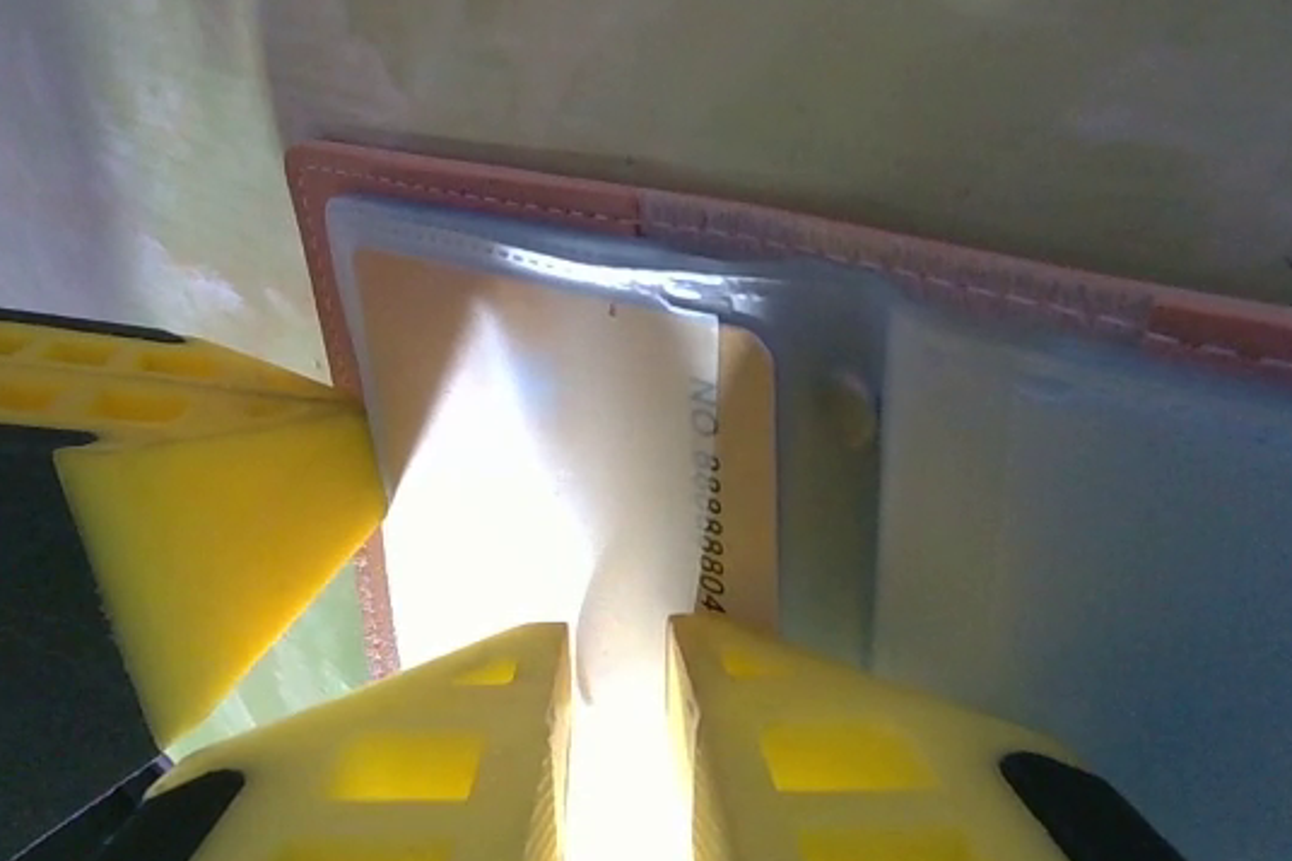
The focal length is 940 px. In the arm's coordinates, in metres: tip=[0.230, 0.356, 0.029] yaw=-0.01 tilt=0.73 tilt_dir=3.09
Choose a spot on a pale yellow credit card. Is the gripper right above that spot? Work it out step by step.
Pale yellow credit card: pixel (550, 440)
Going straight down, the gripper lands at: (675, 615)
Gap right in the image ≈ -0.016 m
Gap up in the image ≈ 0.016 m
Image right, in the arm's axes = (cos(yaw), sin(yaw)) = (cos(-0.01), sin(-0.01)) = (1.000, -0.010)
Image up, in the arm's axes = (-sin(yaw), cos(yaw)) = (0.010, 1.000)
Move = gap right × image right + gap up × image up = -0.016 × (1.000, -0.010) + 0.016 × (0.010, 1.000) = (-0.016, 0.016) m
New position = tip + move = (0.230, 0.356) + (-0.016, 0.016) = (0.214, 0.372) m
Distance to move = √((-0.016)² + 0.016²) = 0.023 m
Lined up (within 0.02 m)? 0.023 ≥ 0.02, so no
